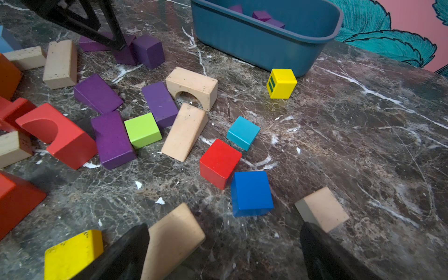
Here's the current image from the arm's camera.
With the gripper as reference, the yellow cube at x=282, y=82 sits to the right.
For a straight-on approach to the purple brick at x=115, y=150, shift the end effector 10.7 centimetres to the left and 1.3 centimetres up.
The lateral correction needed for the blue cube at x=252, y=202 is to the right.
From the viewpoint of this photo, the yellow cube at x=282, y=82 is 21.3 centimetres away.
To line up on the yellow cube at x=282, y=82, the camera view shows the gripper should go up.
